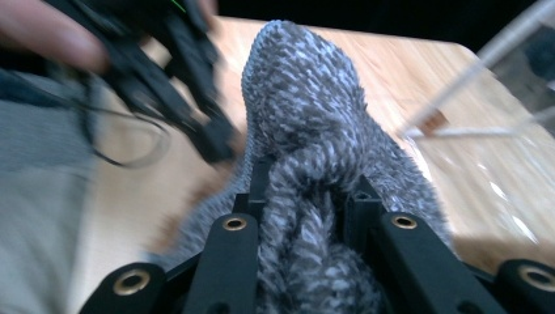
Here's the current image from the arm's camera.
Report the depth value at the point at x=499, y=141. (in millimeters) 390 millimeters
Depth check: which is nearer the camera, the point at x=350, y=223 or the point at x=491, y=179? the point at x=350, y=223
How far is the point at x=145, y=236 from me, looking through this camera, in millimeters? 208 millimeters
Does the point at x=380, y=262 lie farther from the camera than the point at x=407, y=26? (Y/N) N
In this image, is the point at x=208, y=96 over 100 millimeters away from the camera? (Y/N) Y
